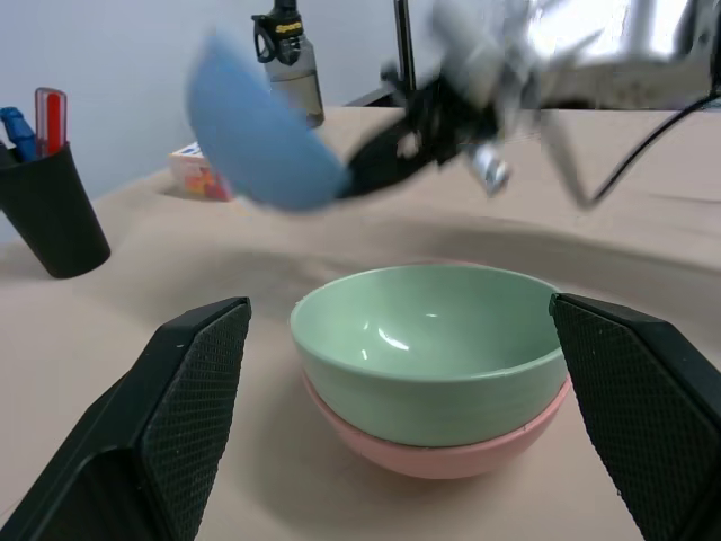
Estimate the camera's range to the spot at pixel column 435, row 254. That's 381 mm.
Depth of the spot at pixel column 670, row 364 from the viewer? It's about 65 mm away.
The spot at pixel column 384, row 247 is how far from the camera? Roughly 403 mm from the viewpoint.
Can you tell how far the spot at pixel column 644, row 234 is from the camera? Its depth is about 362 mm.
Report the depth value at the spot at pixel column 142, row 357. The camera is 69 mm from the spot at pixel column 142, row 357.
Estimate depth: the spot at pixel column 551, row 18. It's roughly 250 mm from the lens.
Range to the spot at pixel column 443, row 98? Depth: 275 mm.
